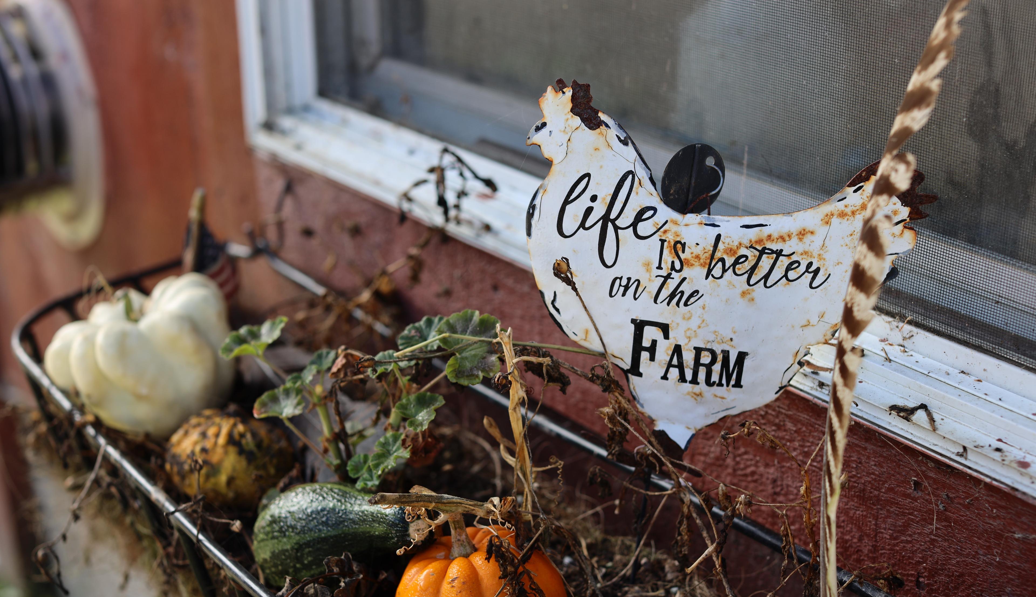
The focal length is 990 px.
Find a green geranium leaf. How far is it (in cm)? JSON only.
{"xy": [467, 351], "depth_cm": 45.2}
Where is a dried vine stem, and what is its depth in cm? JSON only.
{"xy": [517, 419], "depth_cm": 41.3}
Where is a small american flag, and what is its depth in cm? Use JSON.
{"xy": [207, 251], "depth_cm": 72.7}
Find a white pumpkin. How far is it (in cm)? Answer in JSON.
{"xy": [147, 355], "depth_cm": 60.9}
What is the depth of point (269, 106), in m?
0.82
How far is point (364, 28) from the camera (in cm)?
81.6
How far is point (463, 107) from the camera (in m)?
0.74
